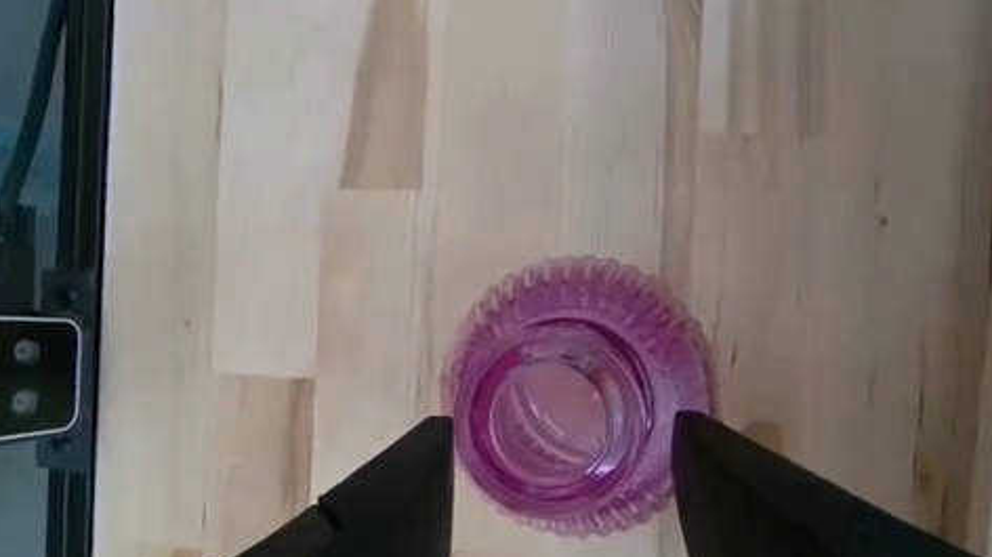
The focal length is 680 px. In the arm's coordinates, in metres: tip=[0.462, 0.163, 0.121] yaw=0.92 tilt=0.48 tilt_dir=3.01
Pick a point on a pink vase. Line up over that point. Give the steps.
Pink vase: pixel (579, 360)
Where the gripper would land: (583, 429)
Offset right in the picture ≈ -0.001 m
Offset up in the picture ≈ 0.013 m
Picture right, in the arm's axes = (cos(yaw), sin(yaw)) = (cos(0.92), sin(0.92)) = (0.606, 0.796)
Picture up, in the arm's axes = (-sin(yaw), cos(yaw)) = (-0.796, 0.606)
Move = offset right × picture right + offset up × picture up = -0.001 × (0.606, 0.796) + 0.013 × (-0.796, 0.606) = (-0.011, 0.007) m
New position = tip + move = (0.462, 0.163) + (-0.011, 0.007) = (0.451, 0.170) m
Length of the move = √((-0.011)² + 0.007²) = 0.013 m
Lined up to begin with (within 0.02 m)? 0.013 < 0.02, so yes
